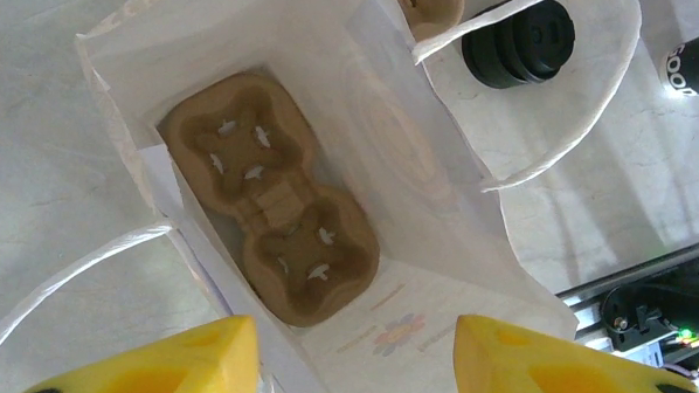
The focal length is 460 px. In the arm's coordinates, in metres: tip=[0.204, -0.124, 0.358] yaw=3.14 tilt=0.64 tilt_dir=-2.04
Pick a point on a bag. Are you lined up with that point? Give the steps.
Bag: pixel (370, 48)
Spot straight below the gripper: (237, 246)
Error right in the picture ≈ 0.048 m
Error up in the picture ≈ 0.107 m
Picture right, in the arm's axes = (cos(yaw), sin(yaw)) = (cos(3.14), sin(3.14)) = (-1.000, 0.002)
Picture up, in the arm's axes = (-sin(yaw), cos(yaw)) = (-0.002, -1.000)
Move = error right · picture right + error up · picture up = 0.048 · (-1.000, 0.002) + 0.107 · (-0.002, -1.000) = (-0.048, -0.107) m
Target = tip + move = (0.204, -0.124) + (-0.048, -0.107) = (0.156, -0.231) m
Length of the move = √((-0.048)² + (-0.107)²) = 0.117 m
Lined up (within 0.02 m)? 0.117 ≥ 0.02, so no
